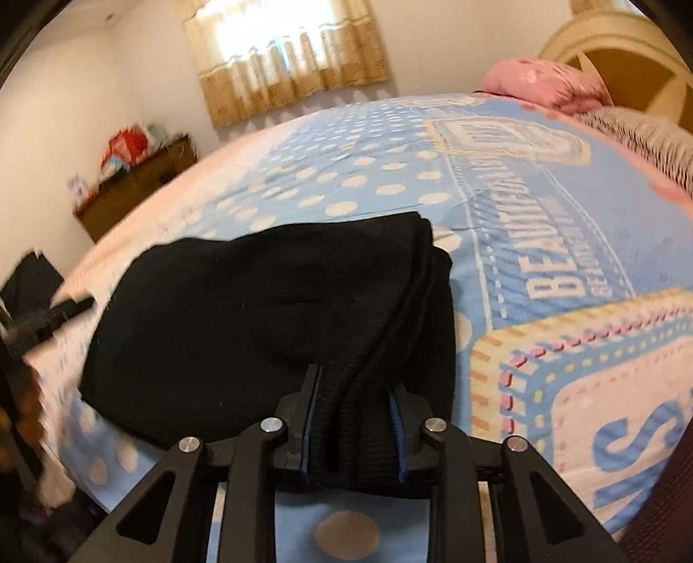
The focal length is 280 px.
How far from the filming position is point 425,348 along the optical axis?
0.12 metres

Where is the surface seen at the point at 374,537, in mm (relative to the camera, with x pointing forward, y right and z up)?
(84, 13, -116)

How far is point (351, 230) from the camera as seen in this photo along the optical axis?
0.14 metres

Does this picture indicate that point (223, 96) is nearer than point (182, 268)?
No

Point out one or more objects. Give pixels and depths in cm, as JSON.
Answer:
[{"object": "black pants", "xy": [266, 319], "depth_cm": 13.4}]

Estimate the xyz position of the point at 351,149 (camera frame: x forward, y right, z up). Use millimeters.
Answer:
(438, 9, 228)

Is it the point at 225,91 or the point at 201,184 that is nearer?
the point at 201,184

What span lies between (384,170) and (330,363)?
29.0cm

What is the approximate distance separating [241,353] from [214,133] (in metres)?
2.69

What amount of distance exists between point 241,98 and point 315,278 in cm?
244.6

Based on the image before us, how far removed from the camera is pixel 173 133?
203.2 cm

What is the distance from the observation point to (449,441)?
0.206 ft

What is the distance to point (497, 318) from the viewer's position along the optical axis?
0.468 feet

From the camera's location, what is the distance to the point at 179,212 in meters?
0.46

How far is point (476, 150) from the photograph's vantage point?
0.34 metres

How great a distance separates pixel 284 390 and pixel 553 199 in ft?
0.95

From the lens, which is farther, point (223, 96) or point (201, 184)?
point (223, 96)

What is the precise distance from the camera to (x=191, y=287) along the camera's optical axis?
0.16 m
